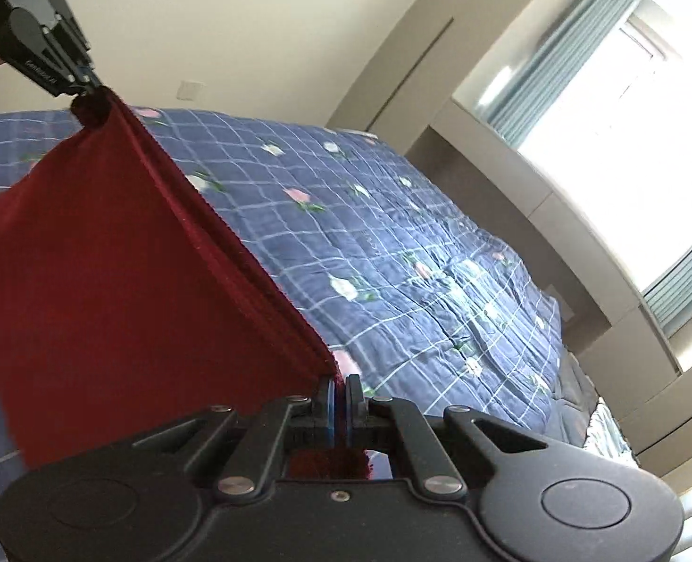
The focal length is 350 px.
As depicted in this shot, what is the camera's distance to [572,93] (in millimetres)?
1659

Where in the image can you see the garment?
(115, 286)

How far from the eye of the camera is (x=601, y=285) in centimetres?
132.0

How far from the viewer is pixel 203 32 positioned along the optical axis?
1060 mm

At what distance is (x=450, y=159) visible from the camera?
1870 mm

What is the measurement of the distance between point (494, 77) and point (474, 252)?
1327 millimetres

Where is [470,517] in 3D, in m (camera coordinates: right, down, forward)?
(0.020, 0.038, 0.045)

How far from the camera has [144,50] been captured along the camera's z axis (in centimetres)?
95.5

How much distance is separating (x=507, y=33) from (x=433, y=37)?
0.403m

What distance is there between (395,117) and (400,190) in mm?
979

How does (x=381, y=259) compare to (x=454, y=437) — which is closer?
(x=454, y=437)

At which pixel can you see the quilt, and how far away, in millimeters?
(407, 256), 751 millimeters

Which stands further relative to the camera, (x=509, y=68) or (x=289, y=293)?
(x=509, y=68)

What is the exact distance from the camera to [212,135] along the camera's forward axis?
0.639 meters

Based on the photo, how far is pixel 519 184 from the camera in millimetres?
1486

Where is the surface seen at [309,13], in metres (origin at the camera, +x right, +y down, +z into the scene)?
(-0.163, -1.235, 1.276)

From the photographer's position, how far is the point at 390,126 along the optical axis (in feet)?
5.893

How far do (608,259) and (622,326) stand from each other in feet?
1.077

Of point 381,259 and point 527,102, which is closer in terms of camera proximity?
point 381,259
